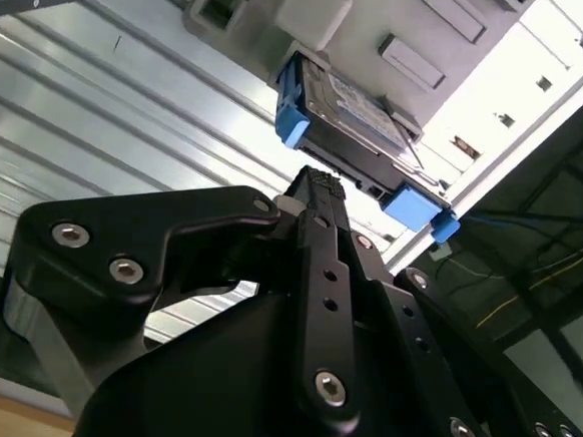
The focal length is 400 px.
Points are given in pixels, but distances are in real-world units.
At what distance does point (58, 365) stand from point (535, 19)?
15.08 inches

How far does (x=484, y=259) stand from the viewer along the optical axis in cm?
146.0

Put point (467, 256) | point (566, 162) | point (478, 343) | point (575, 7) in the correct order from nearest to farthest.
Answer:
point (478, 343) < point (575, 7) < point (566, 162) < point (467, 256)

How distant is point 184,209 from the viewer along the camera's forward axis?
0.307ft

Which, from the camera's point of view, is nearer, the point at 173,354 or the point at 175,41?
the point at 173,354

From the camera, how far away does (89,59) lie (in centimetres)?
32.8

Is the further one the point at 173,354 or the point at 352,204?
the point at 352,204

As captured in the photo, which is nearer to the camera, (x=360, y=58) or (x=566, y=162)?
(x=360, y=58)

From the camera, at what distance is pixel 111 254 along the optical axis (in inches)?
2.84

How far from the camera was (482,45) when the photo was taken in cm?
31.2

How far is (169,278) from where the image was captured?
95 millimetres

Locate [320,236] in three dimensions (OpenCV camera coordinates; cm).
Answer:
(0.8, 0.5, 11.1)

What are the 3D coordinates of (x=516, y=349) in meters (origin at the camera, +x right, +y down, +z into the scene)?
(0.982, 0.571, 1.725)

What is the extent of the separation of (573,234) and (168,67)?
1.511 meters

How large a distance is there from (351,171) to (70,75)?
27.1 centimetres

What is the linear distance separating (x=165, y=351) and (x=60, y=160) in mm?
382

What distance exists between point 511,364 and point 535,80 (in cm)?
32.2

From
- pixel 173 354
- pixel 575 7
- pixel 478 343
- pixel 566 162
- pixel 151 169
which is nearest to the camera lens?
pixel 173 354

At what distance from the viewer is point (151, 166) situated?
38.4 centimetres

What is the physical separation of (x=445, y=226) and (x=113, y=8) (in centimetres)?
29.4

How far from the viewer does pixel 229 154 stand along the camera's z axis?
14.83 inches

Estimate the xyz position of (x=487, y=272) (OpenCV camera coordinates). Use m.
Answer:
(0.745, 0.204, 1.508)

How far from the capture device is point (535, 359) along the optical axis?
5.421 ft
